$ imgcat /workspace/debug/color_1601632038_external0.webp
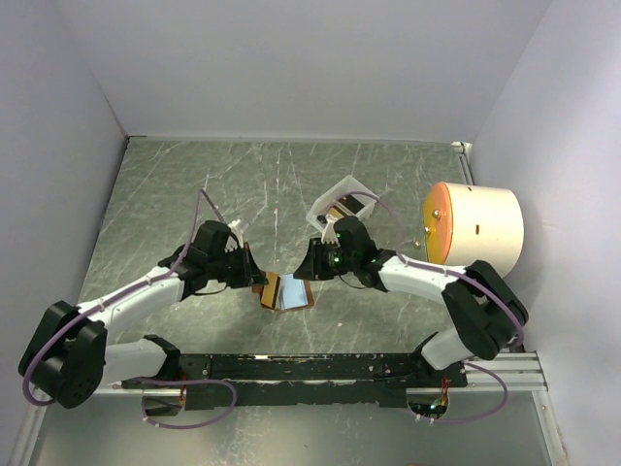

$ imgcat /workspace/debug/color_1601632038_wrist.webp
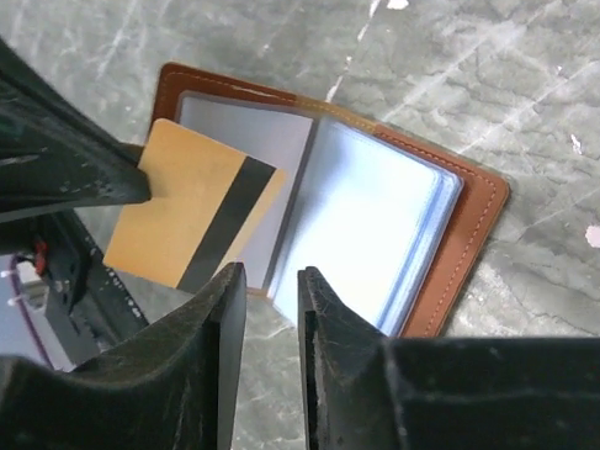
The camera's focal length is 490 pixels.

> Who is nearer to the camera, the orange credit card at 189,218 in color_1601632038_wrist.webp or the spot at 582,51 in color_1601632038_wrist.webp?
The spot at 582,51 in color_1601632038_wrist.webp
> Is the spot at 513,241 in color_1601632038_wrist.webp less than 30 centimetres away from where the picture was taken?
Yes
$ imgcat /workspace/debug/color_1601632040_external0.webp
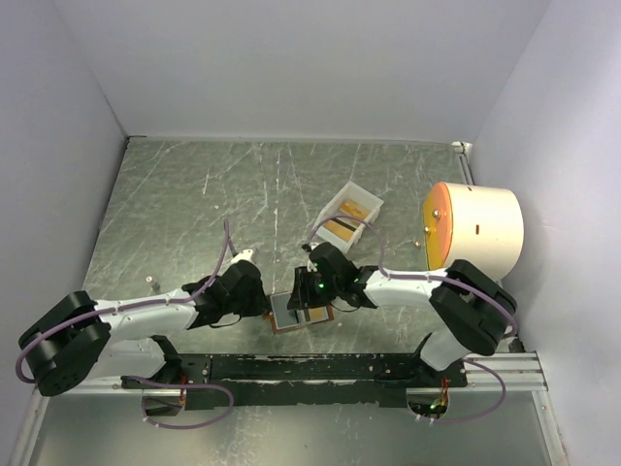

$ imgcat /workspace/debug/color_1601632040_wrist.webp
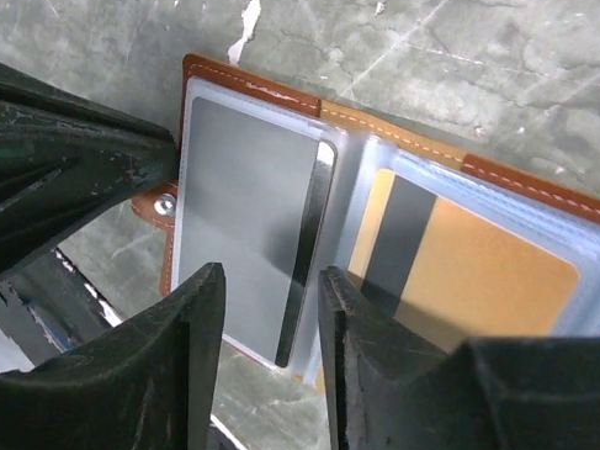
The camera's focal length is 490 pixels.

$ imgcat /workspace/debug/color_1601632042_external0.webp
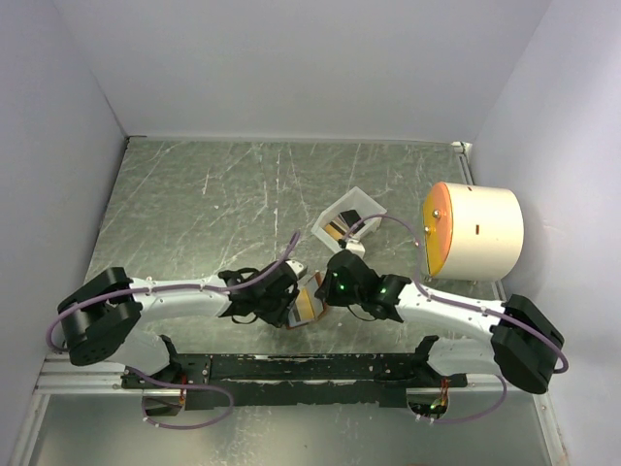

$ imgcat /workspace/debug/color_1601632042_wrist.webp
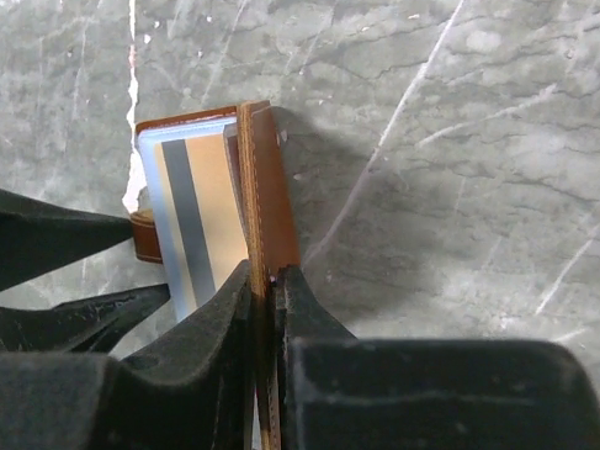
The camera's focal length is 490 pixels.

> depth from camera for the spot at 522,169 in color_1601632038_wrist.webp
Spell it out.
Seventeen centimetres
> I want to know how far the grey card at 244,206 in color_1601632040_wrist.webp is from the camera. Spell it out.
Sixteen centimetres
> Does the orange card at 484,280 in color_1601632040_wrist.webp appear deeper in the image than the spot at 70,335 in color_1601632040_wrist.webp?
No
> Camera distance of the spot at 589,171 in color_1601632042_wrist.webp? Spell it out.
Fifteen centimetres
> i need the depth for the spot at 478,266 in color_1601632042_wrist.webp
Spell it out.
Seventeen centimetres
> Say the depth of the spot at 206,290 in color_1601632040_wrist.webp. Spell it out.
Twelve centimetres
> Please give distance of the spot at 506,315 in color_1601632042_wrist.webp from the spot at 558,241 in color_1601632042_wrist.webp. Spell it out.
Three centimetres
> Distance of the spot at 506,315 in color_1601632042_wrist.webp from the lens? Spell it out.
Seventeen centimetres
